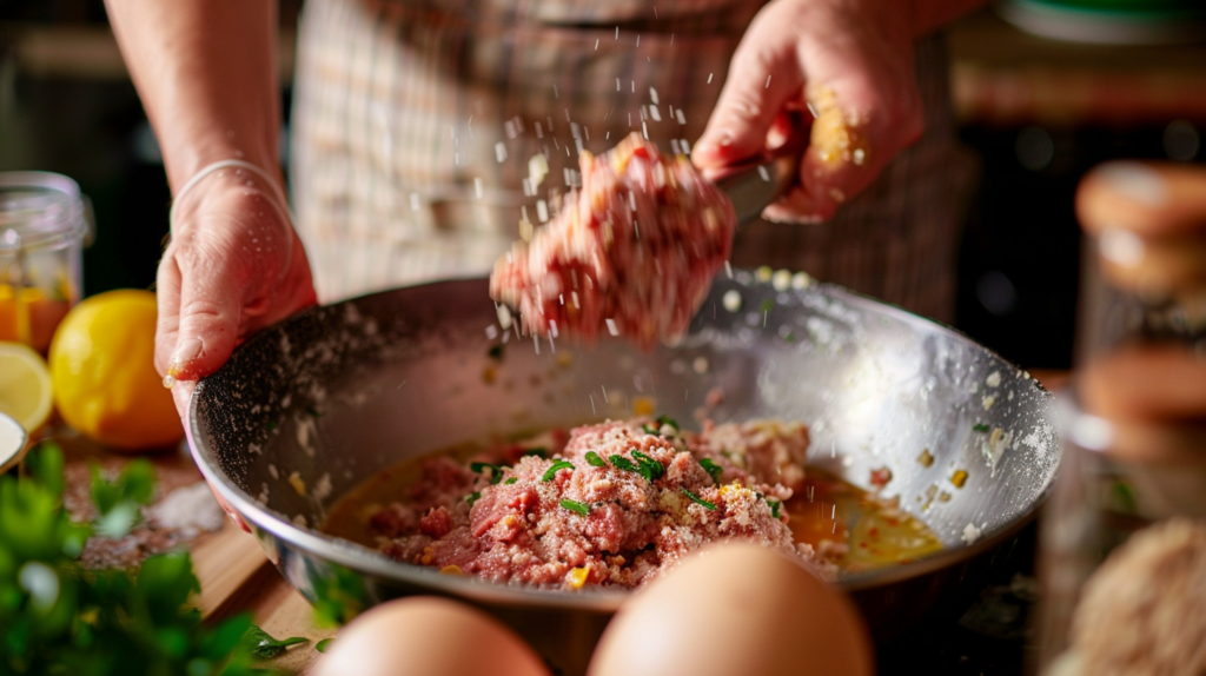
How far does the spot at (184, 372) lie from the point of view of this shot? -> ~48.9 cm
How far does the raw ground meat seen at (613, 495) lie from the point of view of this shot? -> ~47.5 cm
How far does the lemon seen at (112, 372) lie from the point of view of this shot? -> ~57.8 cm
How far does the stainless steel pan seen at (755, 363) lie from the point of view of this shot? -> ~60.4 cm
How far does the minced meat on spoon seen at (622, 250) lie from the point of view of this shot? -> ~50.6 cm
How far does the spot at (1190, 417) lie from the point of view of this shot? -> ~33.8 cm
